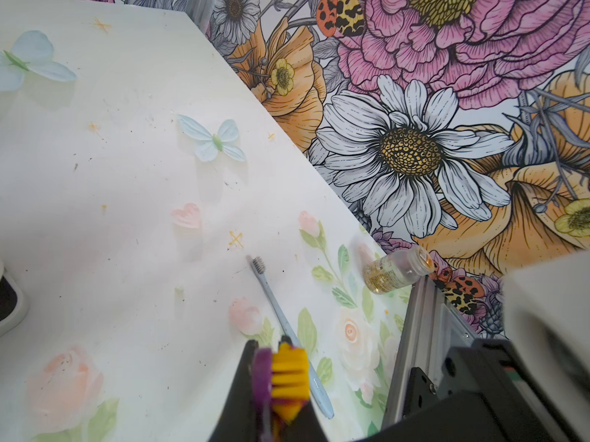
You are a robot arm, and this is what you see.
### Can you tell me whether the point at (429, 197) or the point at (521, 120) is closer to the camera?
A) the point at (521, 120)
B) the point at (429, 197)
A

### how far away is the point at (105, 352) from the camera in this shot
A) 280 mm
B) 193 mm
B

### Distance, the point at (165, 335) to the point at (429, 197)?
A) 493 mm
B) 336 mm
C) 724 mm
A

